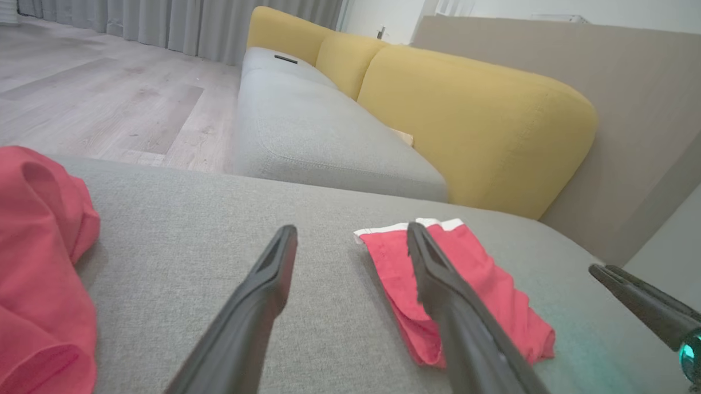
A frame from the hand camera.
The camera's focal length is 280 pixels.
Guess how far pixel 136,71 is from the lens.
Roughly 191.8cm.
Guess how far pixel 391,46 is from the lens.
Roughly 150.2cm.
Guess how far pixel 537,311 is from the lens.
Roughly 30.5cm.
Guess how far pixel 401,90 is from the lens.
Roughly 121.2cm.
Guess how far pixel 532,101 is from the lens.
Roughly 69.1cm.
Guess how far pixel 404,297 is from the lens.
Roughly 22.6cm.
